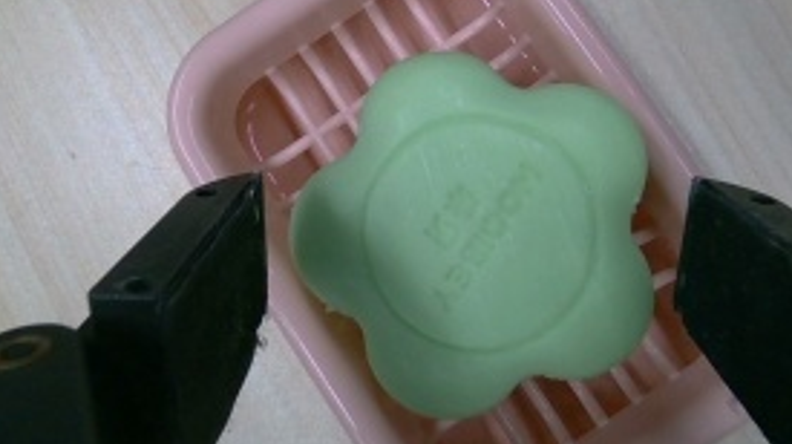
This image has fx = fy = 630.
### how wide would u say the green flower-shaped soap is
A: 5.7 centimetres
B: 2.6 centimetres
A

